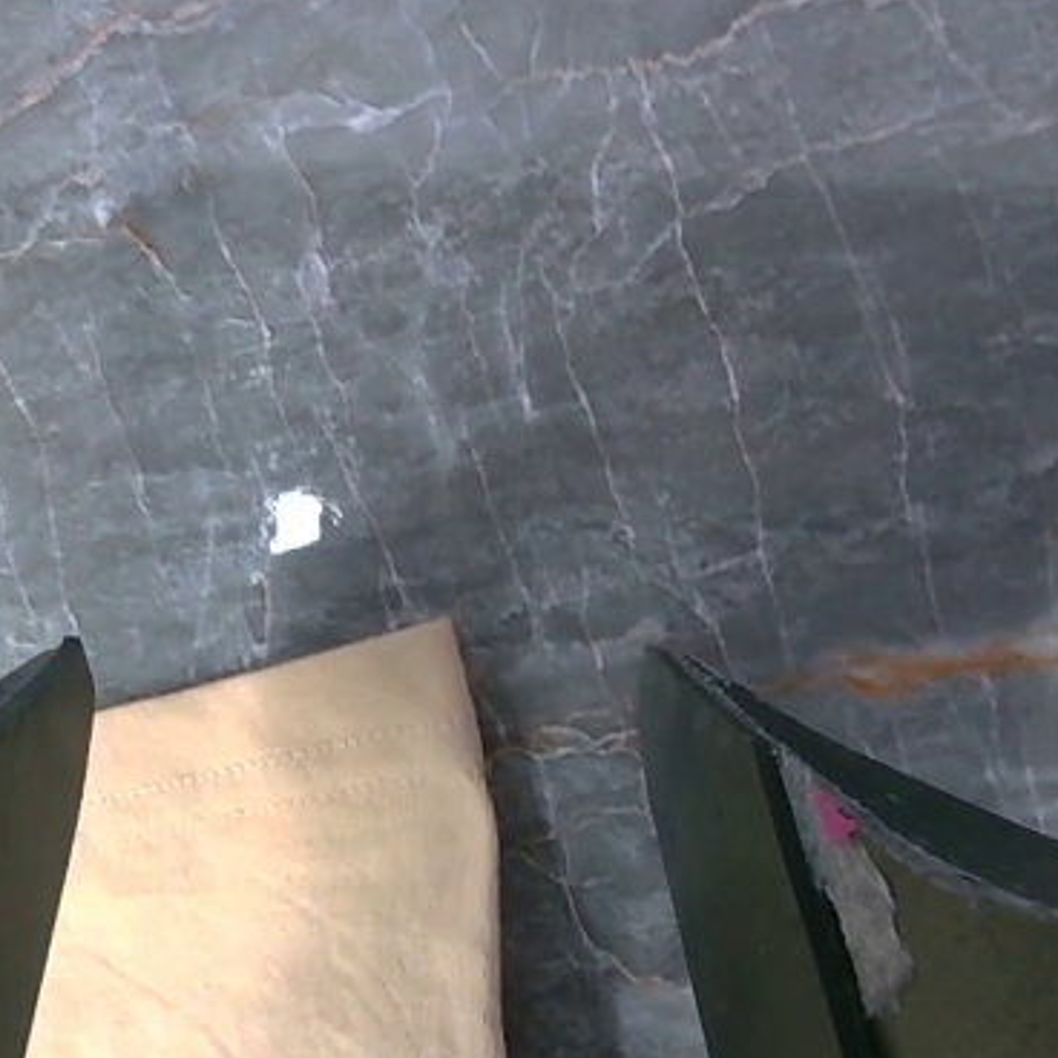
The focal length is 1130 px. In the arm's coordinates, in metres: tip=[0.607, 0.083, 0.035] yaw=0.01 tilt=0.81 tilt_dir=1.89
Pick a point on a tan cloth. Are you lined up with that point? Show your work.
Tan cloth: pixel (271, 1033)
Going straight down, the gripper lands at: (390, 655)
Gap right in the image ~ -0.022 m
Gap up in the image ~ -0.065 m
Image right, in the arm's axes = (cos(yaw), sin(yaw)) = (cos(0.01), sin(0.01)) = (1.000, 0.010)
Image up, in the arm's axes = (-sin(yaw), cos(yaw)) = (-0.010, 1.000)
Move = gap right * image right + gap up * image up = -0.022 * (1.000, 0.010) + (-0.065) * (-0.010, 1.000) = (-0.021, -0.065) m
Target = tip + move = (0.607, 0.083) + (-0.021, -0.065) = (0.586, 0.018) m
Distance to move = sqrt((-0.021)**2 + (-0.065)**2) = 0.068 m
Lined up (within 0.02 m)? 0.068 >= 0.02, so no
